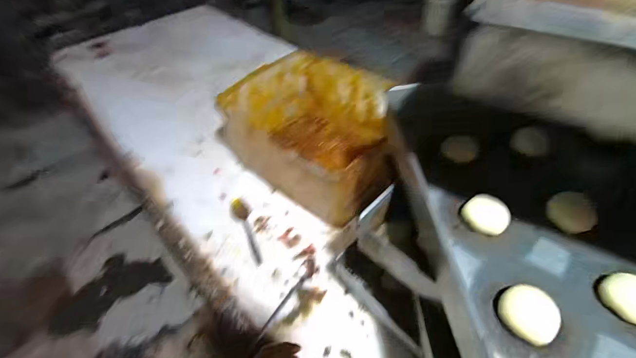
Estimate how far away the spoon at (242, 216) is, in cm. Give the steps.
Edge pixels: (231, 200), (262, 262)
Actual span across the view ≈ 14.5 cm
Span in the image = √((262 - 231)² + (262 - 200)²) = 69 px
Focal length ≈ 310 px
Distance = focal length · actual span / span in the image = 310 · 14.5 / 69 = 65.1 cm
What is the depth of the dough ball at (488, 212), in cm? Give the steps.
Edge pixels: (460, 215), (511, 215)
Actual span across the view ≈ 6.1 cm
Span in the image = 511 - 460 = 51 px
Distance = focal length · actual span / span in the image = 310 · 6.1 / 51 = 37.1 cm
